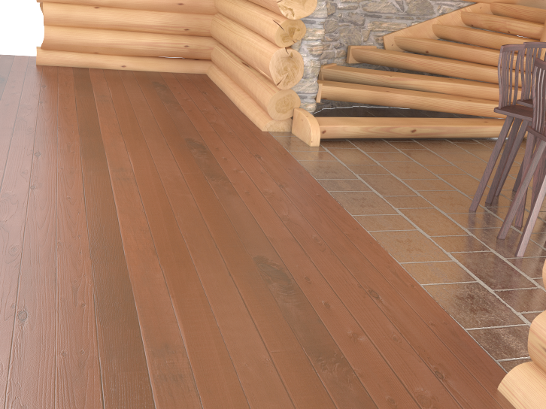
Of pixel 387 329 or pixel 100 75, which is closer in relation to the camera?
pixel 387 329

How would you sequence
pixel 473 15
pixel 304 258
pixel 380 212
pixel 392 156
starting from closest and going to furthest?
pixel 304 258 < pixel 380 212 < pixel 392 156 < pixel 473 15

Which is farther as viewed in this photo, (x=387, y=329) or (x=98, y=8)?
(x=98, y=8)

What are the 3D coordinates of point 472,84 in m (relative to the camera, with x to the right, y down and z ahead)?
(2.36, -1.42, 7.88)

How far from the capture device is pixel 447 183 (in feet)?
19.9

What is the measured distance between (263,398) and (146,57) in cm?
754

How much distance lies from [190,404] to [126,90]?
609 centimetres

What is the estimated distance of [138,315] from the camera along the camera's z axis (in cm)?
345

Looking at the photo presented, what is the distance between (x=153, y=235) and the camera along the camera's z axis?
4.39 m

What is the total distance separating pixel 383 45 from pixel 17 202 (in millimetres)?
5393

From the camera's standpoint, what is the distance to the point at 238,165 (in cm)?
597

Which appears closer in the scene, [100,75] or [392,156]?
[392,156]

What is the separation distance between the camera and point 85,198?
489cm

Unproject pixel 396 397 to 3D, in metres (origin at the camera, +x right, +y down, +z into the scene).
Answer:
(0.56, 0.88, 3.00)

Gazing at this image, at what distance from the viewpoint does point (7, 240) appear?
4115 millimetres

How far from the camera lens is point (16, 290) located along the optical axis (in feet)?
11.7

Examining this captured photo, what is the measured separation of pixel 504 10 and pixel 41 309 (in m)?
7.21

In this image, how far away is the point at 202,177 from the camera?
555 cm

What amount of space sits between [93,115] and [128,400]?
4761mm

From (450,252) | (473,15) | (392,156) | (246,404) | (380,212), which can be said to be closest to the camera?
(246,404)

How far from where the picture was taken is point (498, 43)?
8090mm

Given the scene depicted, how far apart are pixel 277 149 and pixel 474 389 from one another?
150 inches

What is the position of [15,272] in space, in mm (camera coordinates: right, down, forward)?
(-1440, 382, 3754)
